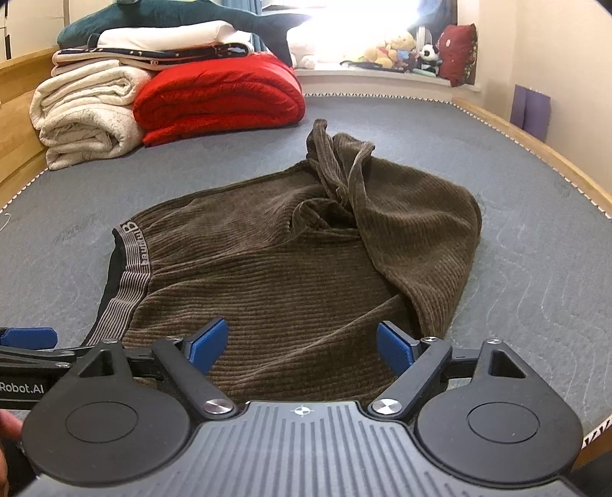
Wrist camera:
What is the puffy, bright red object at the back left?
It is a folded quilt.
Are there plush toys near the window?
Yes, there are some plush toys by the window.
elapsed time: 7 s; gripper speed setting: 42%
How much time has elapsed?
7 s
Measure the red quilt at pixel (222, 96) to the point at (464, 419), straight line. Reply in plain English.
The estimated distance from the point at (464, 419) to the red quilt at pixel (222, 96) is 36.4 in.
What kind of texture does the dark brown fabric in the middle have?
Ribbed, with fine lines
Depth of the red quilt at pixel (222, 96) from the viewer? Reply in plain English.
Relative to the camera, the red quilt at pixel (222, 96) sits at a depth of 29.5 in.
